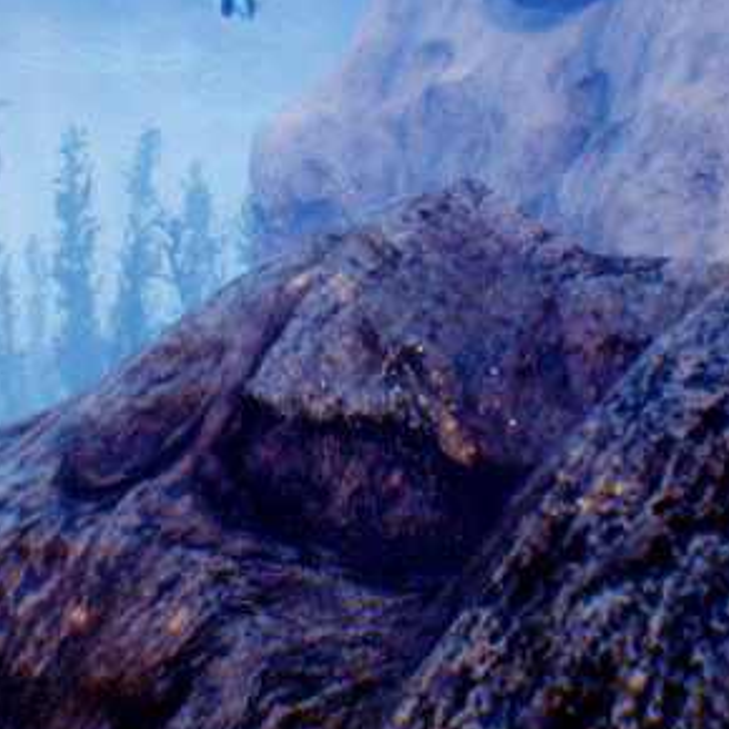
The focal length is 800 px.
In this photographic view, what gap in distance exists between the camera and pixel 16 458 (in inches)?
122

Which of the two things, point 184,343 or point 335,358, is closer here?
point 335,358

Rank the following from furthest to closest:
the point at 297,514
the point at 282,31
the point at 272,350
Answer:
the point at 282,31, the point at 272,350, the point at 297,514

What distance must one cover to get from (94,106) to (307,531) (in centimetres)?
4225

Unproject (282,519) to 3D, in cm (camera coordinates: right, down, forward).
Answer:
(-27, 47, 276)

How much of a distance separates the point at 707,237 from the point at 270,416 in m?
4.84

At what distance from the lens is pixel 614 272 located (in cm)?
305

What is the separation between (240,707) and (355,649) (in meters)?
0.32

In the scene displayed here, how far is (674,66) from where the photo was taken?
707cm

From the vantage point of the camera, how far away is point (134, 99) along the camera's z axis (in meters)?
38.4

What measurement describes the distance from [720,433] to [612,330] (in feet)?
4.17

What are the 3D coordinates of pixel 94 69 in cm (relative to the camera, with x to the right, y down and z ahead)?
(-1121, -1221, 3117)

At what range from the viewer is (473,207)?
376 cm

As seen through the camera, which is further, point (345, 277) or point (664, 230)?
point (664, 230)

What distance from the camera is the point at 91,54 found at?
93.7 ft

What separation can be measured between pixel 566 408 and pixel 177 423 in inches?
54.9

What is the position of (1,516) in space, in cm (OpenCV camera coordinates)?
(-121, 47, 280)

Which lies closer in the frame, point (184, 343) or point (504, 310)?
point (504, 310)

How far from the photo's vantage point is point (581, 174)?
797 cm

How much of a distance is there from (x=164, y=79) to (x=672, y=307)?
115 feet

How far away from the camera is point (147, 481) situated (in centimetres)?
283

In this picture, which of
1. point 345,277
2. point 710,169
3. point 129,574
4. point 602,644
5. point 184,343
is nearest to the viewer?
point 602,644

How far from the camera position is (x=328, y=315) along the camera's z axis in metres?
3.09
